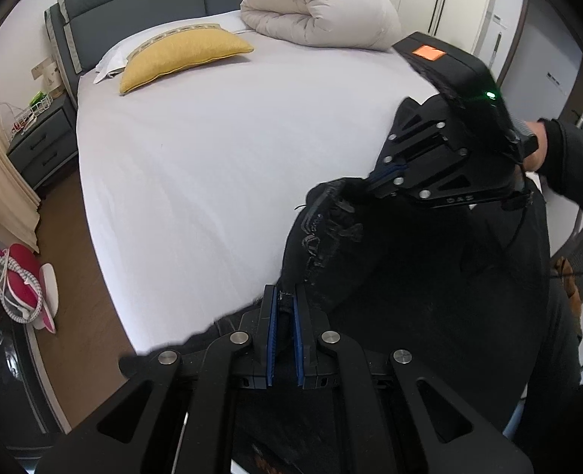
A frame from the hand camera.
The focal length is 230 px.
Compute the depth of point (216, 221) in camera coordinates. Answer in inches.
10.5 in
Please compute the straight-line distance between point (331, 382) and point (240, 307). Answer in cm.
16.8 cm
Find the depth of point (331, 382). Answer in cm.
6.6 cm
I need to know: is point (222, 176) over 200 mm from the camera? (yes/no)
yes
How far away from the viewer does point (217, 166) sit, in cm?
31.3 cm
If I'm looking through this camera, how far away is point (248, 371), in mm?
66 mm
